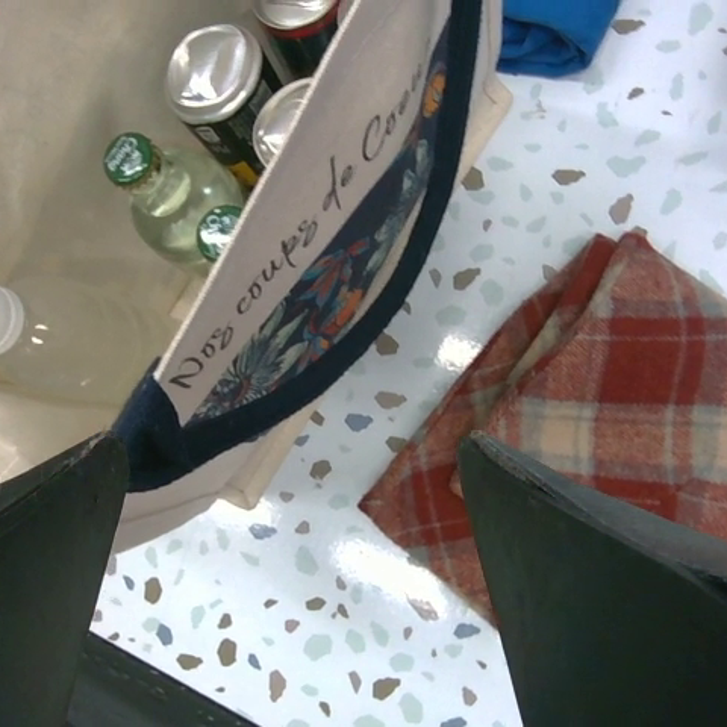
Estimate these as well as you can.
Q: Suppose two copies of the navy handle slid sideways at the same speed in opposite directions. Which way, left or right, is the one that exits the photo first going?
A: left
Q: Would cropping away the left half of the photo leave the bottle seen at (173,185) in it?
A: no
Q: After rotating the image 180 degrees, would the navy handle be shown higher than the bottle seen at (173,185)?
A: yes
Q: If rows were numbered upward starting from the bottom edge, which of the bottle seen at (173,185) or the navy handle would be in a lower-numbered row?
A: the navy handle
